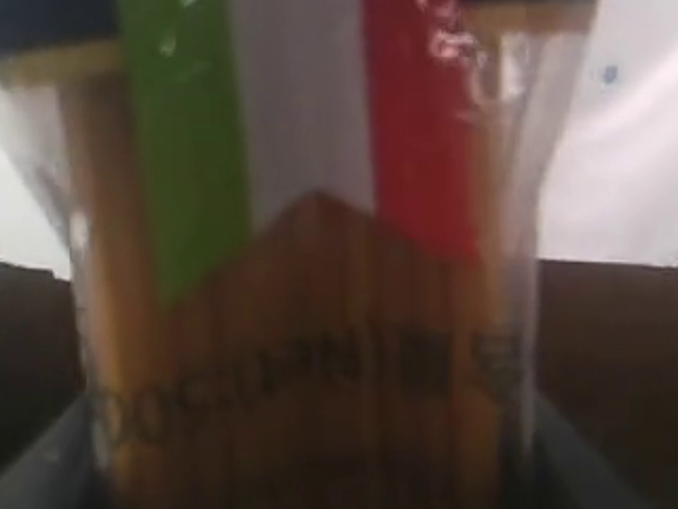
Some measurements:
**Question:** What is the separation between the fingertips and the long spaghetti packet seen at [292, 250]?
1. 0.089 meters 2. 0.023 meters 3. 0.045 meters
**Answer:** 3. 0.045 meters

